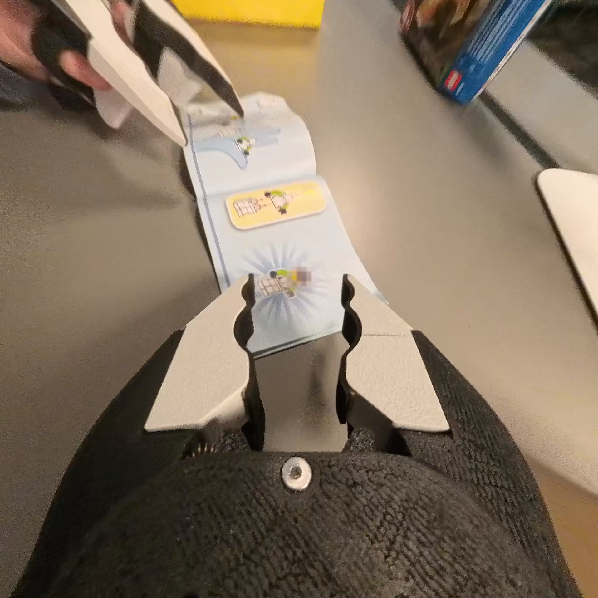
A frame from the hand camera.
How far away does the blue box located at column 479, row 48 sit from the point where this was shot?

About 25.6 cm

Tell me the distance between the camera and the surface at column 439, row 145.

About 26.1 cm

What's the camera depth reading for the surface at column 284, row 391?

About 14.8 cm

